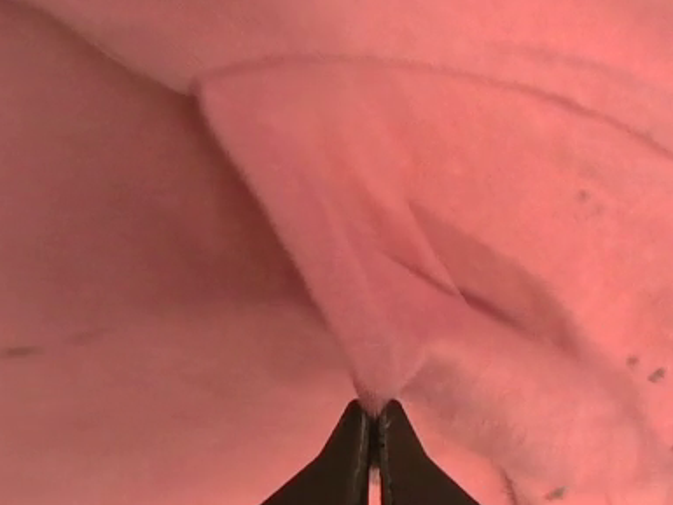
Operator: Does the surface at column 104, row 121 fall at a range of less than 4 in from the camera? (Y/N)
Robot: N
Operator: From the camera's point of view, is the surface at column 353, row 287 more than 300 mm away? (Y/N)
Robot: N
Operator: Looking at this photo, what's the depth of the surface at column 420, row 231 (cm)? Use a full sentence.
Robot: In camera coordinates, the surface at column 420, row 231 has a depth of 17.6 cm.
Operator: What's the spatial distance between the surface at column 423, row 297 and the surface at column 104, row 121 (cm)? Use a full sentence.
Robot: The real-world distance between the surface at column 423, row 297 and the surface at column 104, row 121 is approximately 8.6 cm.
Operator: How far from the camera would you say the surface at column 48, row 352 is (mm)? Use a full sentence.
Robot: The surface at column 48, row 352 has a depth from the camera of 164 mm.
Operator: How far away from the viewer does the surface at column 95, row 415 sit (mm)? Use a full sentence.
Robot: The depth of the surface at column 95, row 415 is 173 mm.
